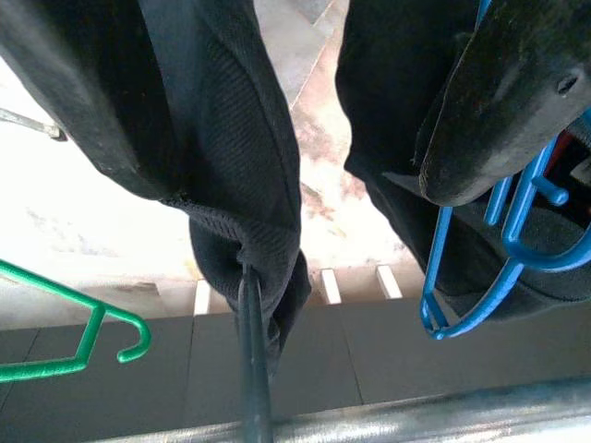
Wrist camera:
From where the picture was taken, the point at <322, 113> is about 90.4 centimetres away.
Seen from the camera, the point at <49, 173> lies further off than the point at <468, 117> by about 87.9 centimetres.
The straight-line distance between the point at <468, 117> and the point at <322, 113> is 87.2 centimetres.
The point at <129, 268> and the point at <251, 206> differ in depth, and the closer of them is the point at <251, 206>.
